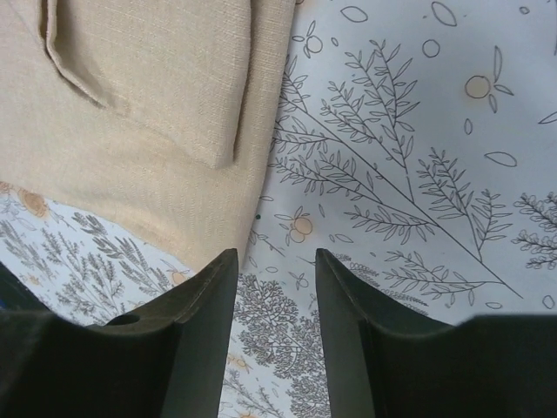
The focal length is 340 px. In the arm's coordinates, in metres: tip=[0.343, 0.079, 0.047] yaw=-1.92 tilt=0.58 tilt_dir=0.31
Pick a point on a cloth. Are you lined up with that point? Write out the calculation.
Cloth: at (90, 141)
Spot straight below the gripper: (301, 223)
Gap right in the image ≈ -0.138 m
Gap up in the image ≈ 0.033 m
Image right, in the arm's axes = (cos(yaw), sin(yaw)) = (cos(-1.92), sin(-1.92)) = (-0.342, -0.940)
Image up, in the arm's axes = (-sin(yaw), cos(yaw)) = (0.940, -0.342)
Move = gap right * image right + gap up * image up = -0.138 * (-0.342, -0.940) + 0.033 * (0.940, -0.342) = (0.078, 0.118) m
Goal = tip + move = (0.343, 0.079) + (0.078, 0.118) = (0.421, 0.197) m
Length of the move = sqrt(0.078^2 + 0.118^2) = 0.141 m
Lined up (within 0.02 m)? 0.141 >= 0.02, so no
